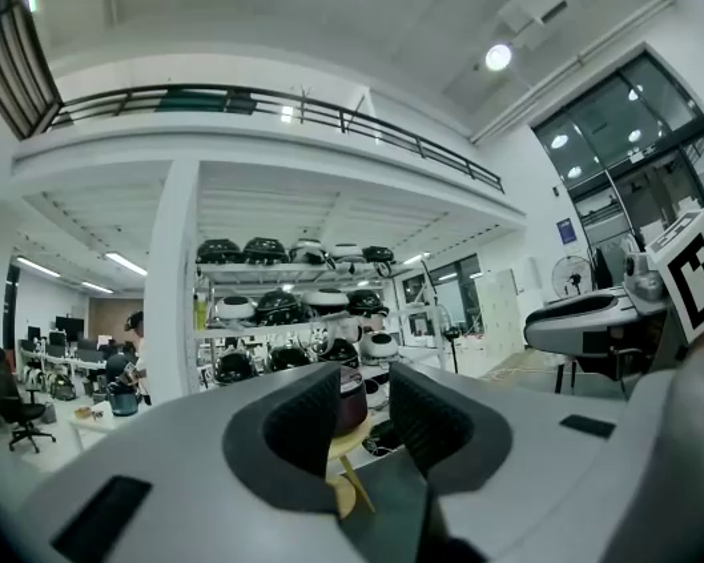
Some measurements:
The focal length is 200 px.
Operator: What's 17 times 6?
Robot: 102
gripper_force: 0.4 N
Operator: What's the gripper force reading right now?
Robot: 0.4 N
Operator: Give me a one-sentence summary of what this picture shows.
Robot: A wide-angle view past two dark gripper fingers shows a small round wooden stool, a white rack stacked with black and white rounded devices, and a high-ceilinged room with desks and an upper level.
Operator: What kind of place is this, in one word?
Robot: Office
Operator: depth of the spot at x=346, y=233
Robot: 3.38 metres.
Operator: Report the depth value at the spot at x=334, y=105.
Robot: 1.98 metres.
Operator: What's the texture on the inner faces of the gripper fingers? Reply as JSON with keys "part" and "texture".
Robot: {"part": "gripper finger inner faces", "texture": "ridged"}
Operator: Looking at this photo, what's the depth of the spot at x=470, y=326?
Robot: 4.71 metres.
